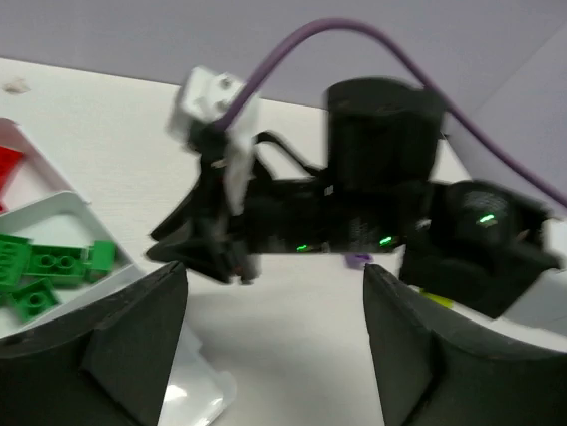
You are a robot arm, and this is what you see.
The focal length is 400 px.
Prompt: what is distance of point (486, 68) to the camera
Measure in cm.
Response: 80.9 cm

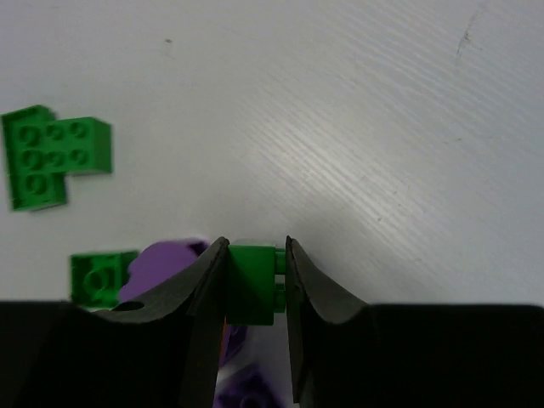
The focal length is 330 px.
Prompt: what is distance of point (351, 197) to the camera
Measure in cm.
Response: 18.8 cm

